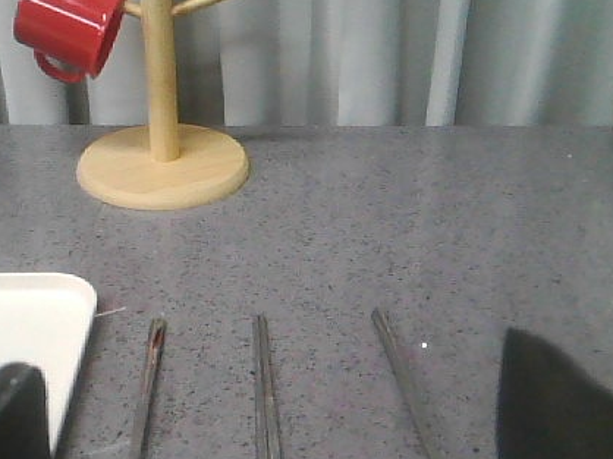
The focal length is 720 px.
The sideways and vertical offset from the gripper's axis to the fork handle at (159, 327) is 7.1cm to the left and 15.4cm down.
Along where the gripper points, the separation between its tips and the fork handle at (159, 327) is 29.7cm.
